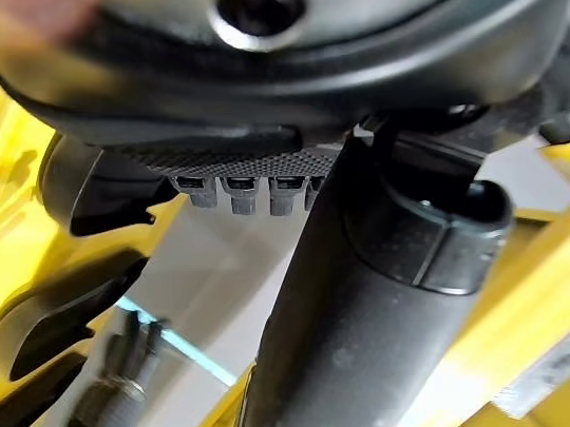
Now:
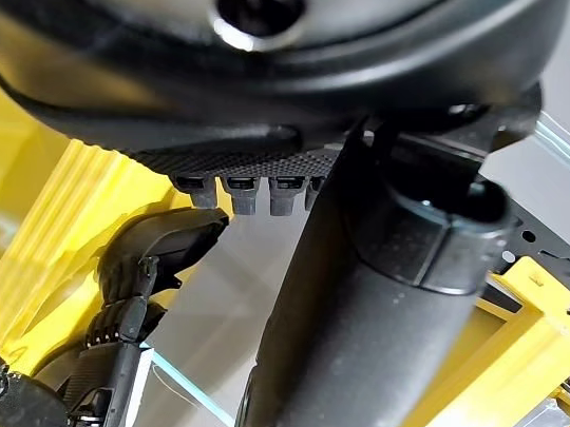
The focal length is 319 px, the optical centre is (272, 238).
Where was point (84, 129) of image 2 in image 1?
on the gripper
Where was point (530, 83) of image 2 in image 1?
on the gripper
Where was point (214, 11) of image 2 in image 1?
on the gripper
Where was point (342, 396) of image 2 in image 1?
on the gripper
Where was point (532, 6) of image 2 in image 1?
on the gripper
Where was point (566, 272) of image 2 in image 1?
out of view
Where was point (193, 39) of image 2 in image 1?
on the gripper
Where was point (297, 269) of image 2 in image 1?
on the gripper
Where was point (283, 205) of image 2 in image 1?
on the gripper
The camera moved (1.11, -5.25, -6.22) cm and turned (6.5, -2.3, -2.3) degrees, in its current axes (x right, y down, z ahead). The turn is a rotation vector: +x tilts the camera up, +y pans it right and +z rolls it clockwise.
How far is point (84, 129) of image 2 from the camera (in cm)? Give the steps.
Match in image 1: it moves with the camera, so can't triangulate
Depth ~ 6.1 cm
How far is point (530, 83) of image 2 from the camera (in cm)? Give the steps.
Match in image 1: it moves with the camera, so can't triangulate
Depth ~ 5.0 cm
